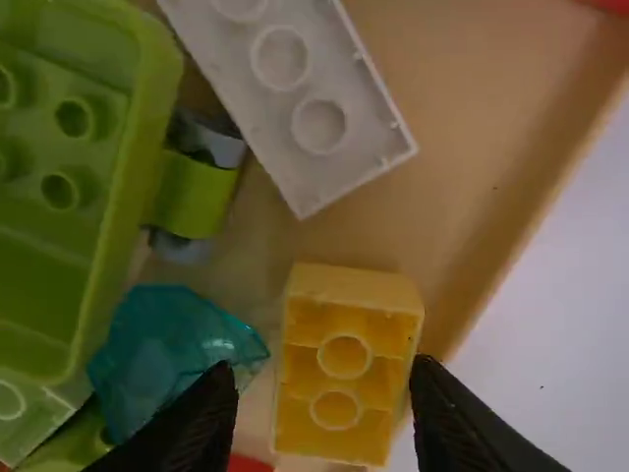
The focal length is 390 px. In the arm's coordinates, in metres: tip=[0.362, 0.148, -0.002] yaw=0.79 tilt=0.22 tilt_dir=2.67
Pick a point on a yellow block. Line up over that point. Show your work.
Yellow block: pixel (345, 384)
Spot straight below the gripper: (324, 379)
Error right in the image ~ 0.004 m
Error up in the image ~ 0.000 m
Image right, in the arm's axes = (cos(yaw), sin(yaw)) = (cos(0.79), sin(0.79)) = (0.704, 0.710)
Image up, in the arm's axes = (-sin(yaw), cos(yaw)) = (-0.710, 0.704)
Move = error right * image right + error up * image up = 0.004 * (0.704, 0.710) + 0.000 * (-0.710, 0.704) = (0.003, 0.003) m
Target = tip + move = (0.362, 0.148) + (0.003, 0.003) = (0.365, 0.151) m
Length of the move = sqrt(0.003**2 + 0.003**2) = 0.004 m
Lined up to begin with (within 0.02 m)? 0.004 < 0.02, so yes
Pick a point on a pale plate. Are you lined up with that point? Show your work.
Pale plate: pixel (294, 88)
Spot straight below the gripper: (324, 379)
Error right in the image ~ -0.007 m
Error up in the image ~ 0.068 m
Image right, in the arm's axes = (cos(yaw), sin(yaw)) = (cos(0.79), sin(0.79)) = (0.704, 0.710)
Image up, in the arm's axes = (-sin(yaw), cos(yaw)) = (-0.710, 0.704)
Move = error right * image right + error up * image up = -0.007 * (0.704, 0.710) + 0.068 * (-0.710, 0.704) = (-0.053, 0.043) m
Target = tip + move = (0.362, 0.148) + (-0.053, 0.043) = (0.309, 0.191) m
Length of the move = sqrt((-0.053)**2 + 0.043**2) = 0.068 m
Lined up (within 0.02 m)? 0.068 >= 0.02, so no
